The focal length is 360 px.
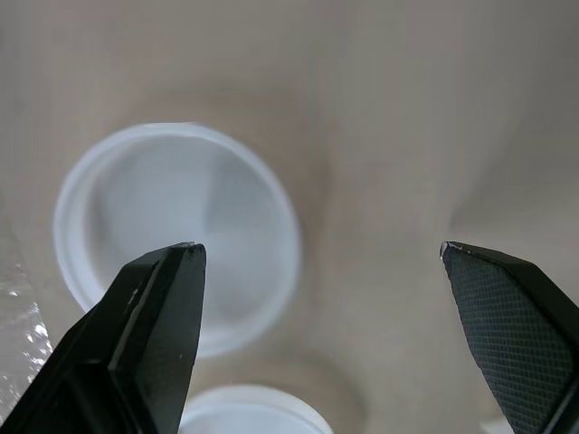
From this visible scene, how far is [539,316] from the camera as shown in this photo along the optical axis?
0.063m

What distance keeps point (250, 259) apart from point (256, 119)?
0.128ft

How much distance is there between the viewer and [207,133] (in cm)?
9.2

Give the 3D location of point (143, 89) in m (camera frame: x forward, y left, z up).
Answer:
(0.093, 0.039, 0.034)

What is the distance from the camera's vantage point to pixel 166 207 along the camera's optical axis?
10.0 centimetres

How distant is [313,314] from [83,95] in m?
0.089

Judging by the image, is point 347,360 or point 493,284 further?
point 347,360

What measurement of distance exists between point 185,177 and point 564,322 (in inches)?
3.53

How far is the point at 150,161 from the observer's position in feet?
0.314

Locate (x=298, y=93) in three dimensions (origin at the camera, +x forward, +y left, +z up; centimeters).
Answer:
(9.3, -0.2, 3.3)

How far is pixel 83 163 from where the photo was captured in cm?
9.5

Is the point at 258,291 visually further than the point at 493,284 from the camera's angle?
Yes

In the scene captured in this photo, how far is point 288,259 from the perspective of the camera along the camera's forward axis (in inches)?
4.06

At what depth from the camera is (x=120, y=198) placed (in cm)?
9.9

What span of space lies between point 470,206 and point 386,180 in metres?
0.026

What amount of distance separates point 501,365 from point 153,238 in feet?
0.303

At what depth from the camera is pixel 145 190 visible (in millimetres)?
98

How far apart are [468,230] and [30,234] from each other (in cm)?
13.1

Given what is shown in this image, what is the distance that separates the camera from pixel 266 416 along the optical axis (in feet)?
0.356

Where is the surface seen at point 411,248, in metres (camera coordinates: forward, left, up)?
(0.104, -0.035, -0.009)

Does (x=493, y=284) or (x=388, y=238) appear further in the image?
(x=388, y=238)
